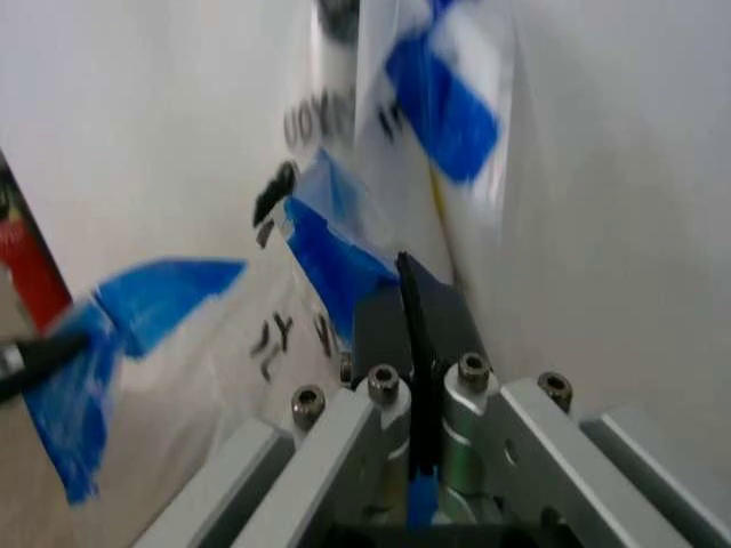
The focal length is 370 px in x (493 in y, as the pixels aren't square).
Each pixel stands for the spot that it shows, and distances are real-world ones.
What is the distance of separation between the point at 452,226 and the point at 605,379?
0.758ft

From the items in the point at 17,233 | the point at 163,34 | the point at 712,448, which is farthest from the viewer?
the point at 17,233

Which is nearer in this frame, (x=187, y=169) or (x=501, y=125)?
(x=501, y=125)

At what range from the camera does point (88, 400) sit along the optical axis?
232mm

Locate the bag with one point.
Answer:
[343, 257]

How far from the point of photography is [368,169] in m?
0.280

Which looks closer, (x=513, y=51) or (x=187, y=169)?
(x=513, y=51)

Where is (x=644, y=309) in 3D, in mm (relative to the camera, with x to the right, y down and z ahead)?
(275, 26, 356)

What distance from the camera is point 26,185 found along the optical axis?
28.54 inches

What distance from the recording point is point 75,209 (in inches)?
26.93

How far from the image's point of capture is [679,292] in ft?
1.115

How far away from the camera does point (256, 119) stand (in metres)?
0.454

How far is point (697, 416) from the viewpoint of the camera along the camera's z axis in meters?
0.370

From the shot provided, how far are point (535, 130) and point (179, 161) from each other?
46.2cm

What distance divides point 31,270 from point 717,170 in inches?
43.88

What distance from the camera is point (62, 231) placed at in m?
0.729

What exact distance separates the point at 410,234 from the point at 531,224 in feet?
0.460

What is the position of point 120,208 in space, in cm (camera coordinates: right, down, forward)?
(-40.9, -8.4, 62.7)
